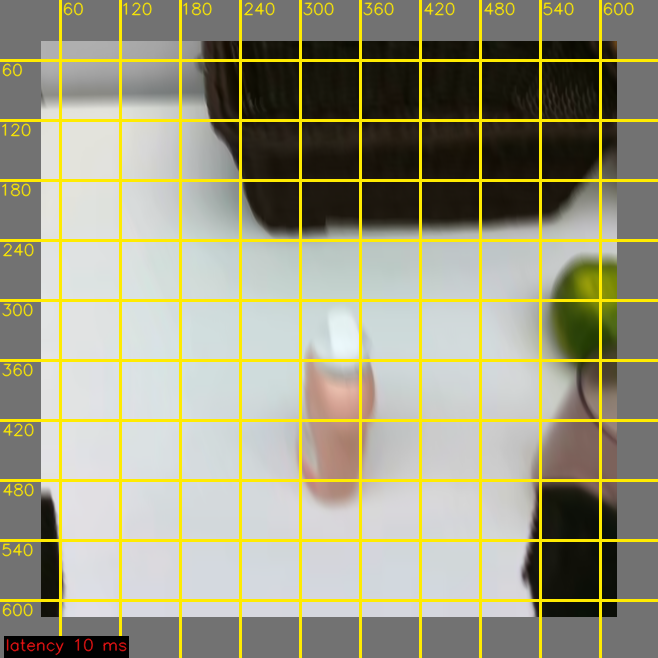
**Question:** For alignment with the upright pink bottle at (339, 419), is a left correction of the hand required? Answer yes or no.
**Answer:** No

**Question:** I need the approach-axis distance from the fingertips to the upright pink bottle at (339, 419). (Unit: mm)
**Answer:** 197 millimetres

